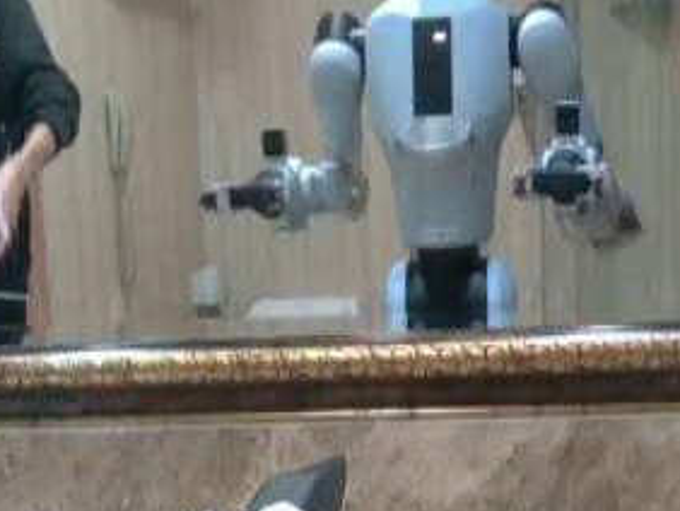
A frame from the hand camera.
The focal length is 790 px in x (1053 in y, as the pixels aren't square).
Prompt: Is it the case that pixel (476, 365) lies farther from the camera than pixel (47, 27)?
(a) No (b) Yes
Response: a

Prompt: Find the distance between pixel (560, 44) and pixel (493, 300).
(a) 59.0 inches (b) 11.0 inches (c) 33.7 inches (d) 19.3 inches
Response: b

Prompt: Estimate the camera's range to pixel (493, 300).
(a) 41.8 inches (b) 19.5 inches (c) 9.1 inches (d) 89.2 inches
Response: a

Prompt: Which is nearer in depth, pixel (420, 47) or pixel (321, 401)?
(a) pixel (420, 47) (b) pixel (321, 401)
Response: b

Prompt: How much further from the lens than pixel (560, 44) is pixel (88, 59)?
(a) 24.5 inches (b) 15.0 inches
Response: a

